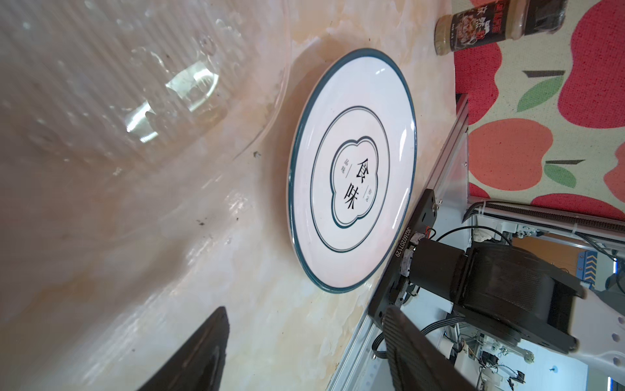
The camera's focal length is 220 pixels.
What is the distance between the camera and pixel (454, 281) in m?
0.253m
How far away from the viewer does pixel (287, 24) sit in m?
0.123m
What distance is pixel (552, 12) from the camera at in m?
0.202m
